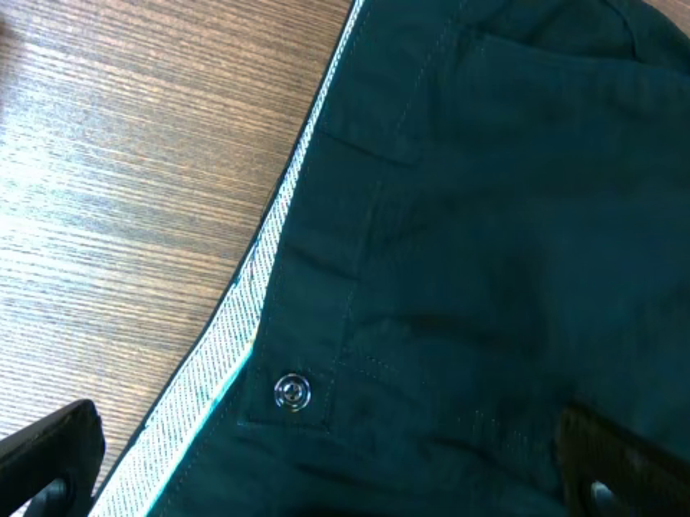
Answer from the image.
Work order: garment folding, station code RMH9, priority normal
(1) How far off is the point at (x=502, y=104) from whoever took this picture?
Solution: ~214 mm
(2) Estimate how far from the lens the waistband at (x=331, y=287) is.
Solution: ~195 mm
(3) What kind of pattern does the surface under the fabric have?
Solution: It has a brown wood-grain pattern of fine, streaky lines.
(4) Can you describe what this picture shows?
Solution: A dark garment with a pale strip along its edge and a round metal snap lies on a wood-grain surface, with black gripper fingers at the lower corners.
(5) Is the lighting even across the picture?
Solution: No, there is a bright glare on the left side of the surface while much of the fabric is dark.
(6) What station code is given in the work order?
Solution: RMH9
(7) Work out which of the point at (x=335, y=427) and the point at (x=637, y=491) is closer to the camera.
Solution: the point at (x=637, y=491)
